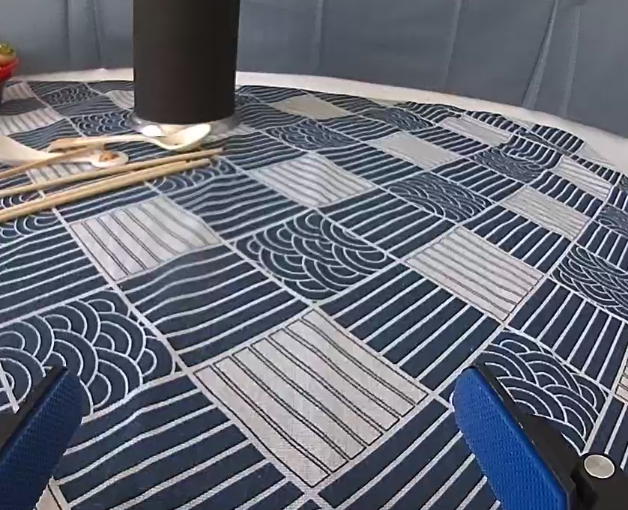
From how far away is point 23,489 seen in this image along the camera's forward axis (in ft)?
0.226

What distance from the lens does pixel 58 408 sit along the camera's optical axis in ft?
0.296

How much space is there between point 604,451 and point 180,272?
9.21 inches

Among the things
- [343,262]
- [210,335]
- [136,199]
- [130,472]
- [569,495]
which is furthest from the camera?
[136,199]

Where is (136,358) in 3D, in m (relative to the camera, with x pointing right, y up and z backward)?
(-0.076, -0.046, -0.187)

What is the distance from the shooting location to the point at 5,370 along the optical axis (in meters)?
0.165

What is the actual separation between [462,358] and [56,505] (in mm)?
187

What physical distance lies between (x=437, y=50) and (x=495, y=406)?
64.8 centimetres

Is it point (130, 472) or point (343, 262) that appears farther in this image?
point (343, 262)

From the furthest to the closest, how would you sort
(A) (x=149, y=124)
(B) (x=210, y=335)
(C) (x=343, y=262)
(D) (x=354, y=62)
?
(D) (x=354, y=62)
(A) (x=149, y=124)
(C) (x=343, y=262)
(B) (x=210, y=335)

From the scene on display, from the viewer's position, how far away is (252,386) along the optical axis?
0.607 ft

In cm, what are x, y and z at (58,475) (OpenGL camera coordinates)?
(-8.8, -8.1, -13.2)

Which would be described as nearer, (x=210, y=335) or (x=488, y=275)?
(x=210, y=335)

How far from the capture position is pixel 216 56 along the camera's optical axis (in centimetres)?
39.7

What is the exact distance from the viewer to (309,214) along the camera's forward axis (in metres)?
0.313

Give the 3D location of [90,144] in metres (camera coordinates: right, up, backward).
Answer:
(-0.197, 0.098, -0.366)

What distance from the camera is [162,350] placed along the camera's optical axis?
0.629 ft

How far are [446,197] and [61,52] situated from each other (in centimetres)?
64.0

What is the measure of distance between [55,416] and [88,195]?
0.816 ft

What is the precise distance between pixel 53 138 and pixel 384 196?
0.317 meters

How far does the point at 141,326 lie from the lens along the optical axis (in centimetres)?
20.3

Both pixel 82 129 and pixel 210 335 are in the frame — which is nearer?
pixel 210 335

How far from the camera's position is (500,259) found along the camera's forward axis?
0.296m
